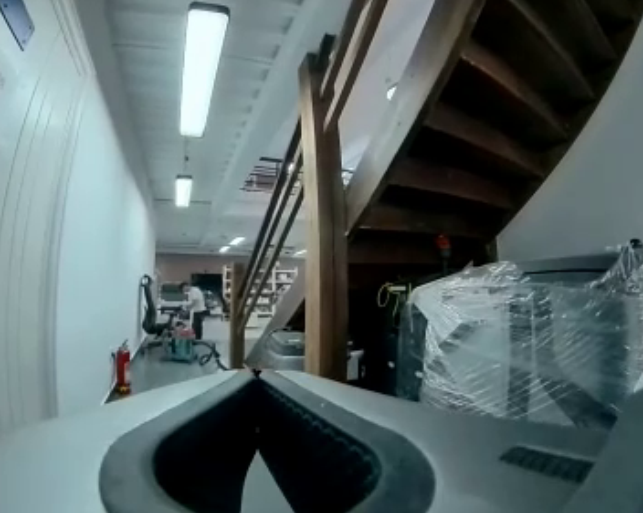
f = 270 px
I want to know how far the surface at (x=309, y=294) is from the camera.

Maybe 1.569 m.

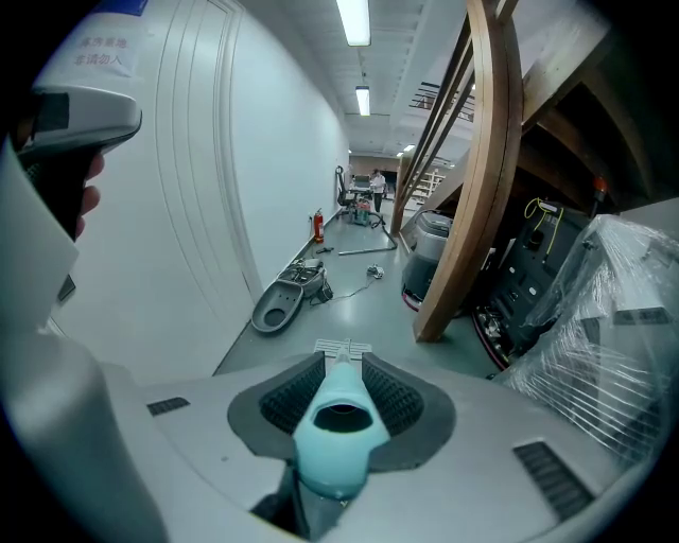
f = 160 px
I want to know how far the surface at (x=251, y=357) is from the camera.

Maybe 1.007 m.

